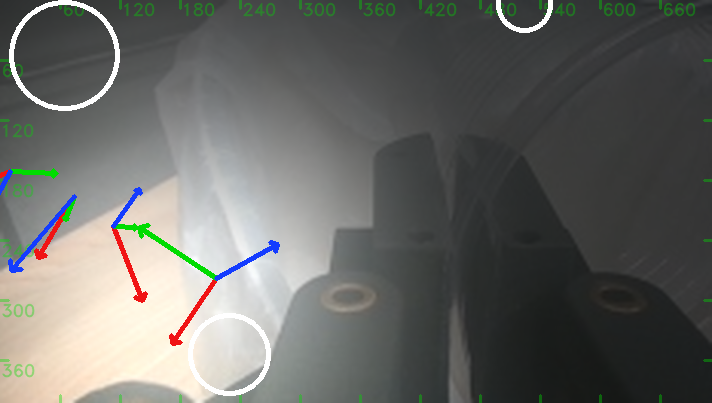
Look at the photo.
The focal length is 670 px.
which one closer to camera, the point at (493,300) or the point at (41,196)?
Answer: point at (493,300)
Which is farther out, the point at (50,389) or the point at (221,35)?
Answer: point at (50,389)
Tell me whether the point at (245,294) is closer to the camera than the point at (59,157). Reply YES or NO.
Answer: YES
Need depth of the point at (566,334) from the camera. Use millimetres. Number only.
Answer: 71
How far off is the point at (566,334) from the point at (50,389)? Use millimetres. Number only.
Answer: 368
